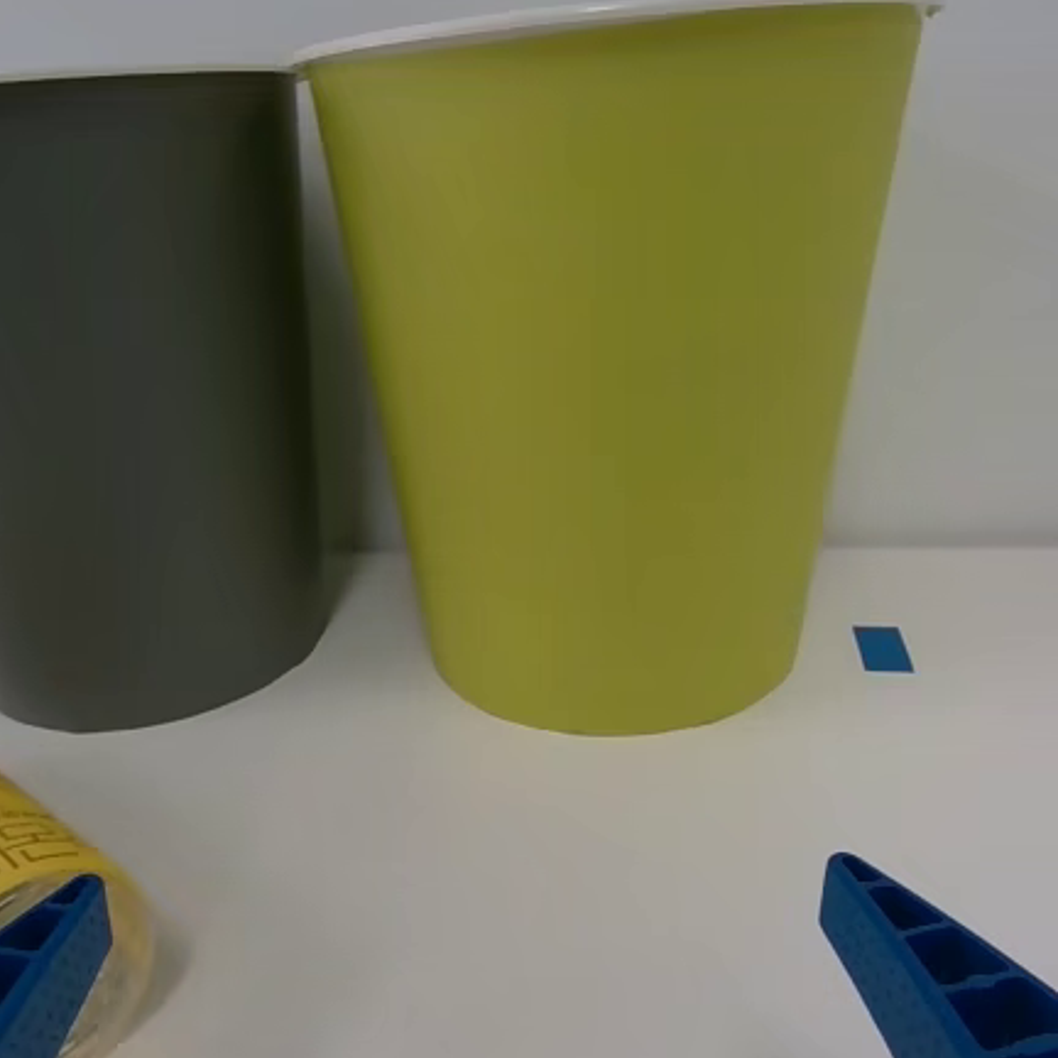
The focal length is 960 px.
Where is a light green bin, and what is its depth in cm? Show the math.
Pixel: (620, 371)
Edges: (613, 14), (711, 720)
Size in pixels = √((711 - 613)² + (720 - 14)²) = 713 px
Actual size ≈ 23.0 cm
Depth = focal length × actual size / size in pixels = 960 × 23.0 / 713 = 31.0 cm
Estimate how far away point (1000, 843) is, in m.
0.291
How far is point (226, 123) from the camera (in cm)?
30.6
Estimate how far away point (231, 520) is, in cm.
36.6
